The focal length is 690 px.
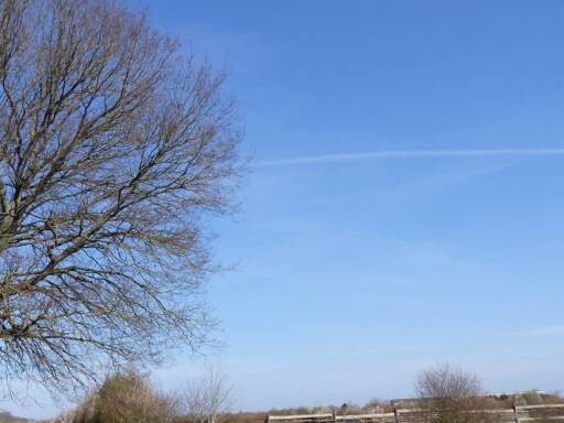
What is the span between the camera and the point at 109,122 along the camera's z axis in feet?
60.5

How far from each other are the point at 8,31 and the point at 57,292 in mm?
7007

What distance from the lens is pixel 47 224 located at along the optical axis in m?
17.6

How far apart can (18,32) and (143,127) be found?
163 inches

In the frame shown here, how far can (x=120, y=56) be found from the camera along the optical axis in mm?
18520

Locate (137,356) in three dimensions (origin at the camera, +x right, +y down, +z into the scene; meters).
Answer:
(-3.99, 3.98, 18.42)

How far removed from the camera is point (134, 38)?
61.5ft

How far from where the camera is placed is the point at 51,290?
17.5m

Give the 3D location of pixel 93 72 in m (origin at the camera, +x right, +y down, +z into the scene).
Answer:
(-5.13, -3.79, 18.13)

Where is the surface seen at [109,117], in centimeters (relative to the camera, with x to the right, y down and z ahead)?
(-477, -261, 1850)

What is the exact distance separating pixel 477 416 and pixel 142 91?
19.9 meters

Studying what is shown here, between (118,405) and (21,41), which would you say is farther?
(118,405)

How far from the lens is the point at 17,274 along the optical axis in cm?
1729

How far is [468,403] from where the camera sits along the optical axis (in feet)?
97.2

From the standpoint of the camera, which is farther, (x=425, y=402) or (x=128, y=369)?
(x=425, y=402)

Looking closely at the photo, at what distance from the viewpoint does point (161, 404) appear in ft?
92.2

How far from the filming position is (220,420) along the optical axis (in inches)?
1144

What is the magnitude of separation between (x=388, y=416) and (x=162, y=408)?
1003 cm

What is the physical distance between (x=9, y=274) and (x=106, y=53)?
649 cm

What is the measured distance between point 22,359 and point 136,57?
29.1 ft

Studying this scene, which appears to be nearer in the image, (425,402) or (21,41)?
(21,41)
